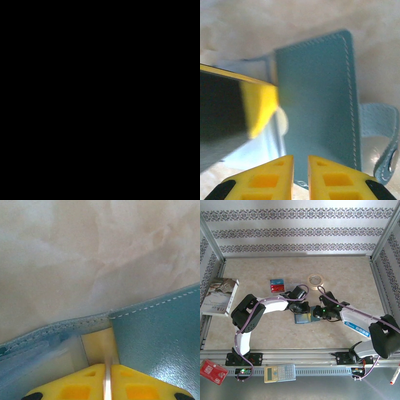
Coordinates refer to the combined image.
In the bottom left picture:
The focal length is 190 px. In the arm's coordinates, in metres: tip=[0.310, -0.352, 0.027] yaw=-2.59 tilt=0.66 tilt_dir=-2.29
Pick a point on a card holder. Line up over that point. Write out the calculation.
Card holder: at (163, 341)
Where the gripper would land: (95, 363)
Error right in the picture ≈ 0.034 m
Error up in the picture ≈ 0.010 m
Picture right, in the arm's axes = (cos(yaw), sin(yaw)) = (cos(-2.59), sin(-2.59)) = (-0.852, -0.524)
Picture up, in the arm's axes = (-sin(yaw), cos(yaw)) = (0.524, -0.852)
Move = error right · picture right + error up · picture up = 0.034 · (-0.852, -0.524) + 0.010 · (0.524, -0.852) = (-0.024, -0.026) m
Target = tip + move = (0.310, -0.352) + (-0.024, -0.026) = (0.286, -0.378) m
Distance to move = √((-0.024)² + (-0.026)²) = 0.035 m
Lined up to begin with (within 0.02 m)? 0.035 ≥ 0.02, so no
